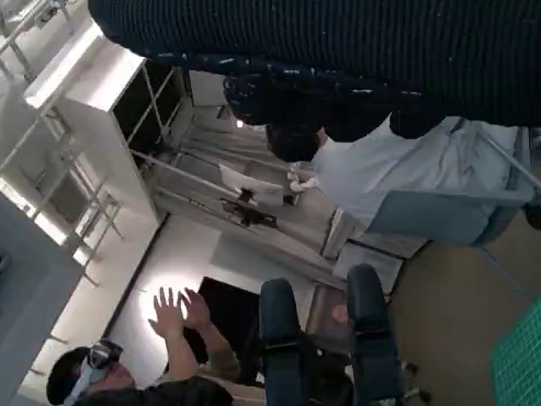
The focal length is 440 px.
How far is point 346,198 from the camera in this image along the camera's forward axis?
1.373 meters

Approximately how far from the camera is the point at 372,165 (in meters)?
1.300

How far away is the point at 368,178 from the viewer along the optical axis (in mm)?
1309

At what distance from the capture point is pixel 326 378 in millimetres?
2547

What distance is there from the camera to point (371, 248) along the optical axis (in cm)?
370.5

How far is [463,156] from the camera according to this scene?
4.250 feet

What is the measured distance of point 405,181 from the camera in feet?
4.204

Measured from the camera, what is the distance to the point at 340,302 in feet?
12.792
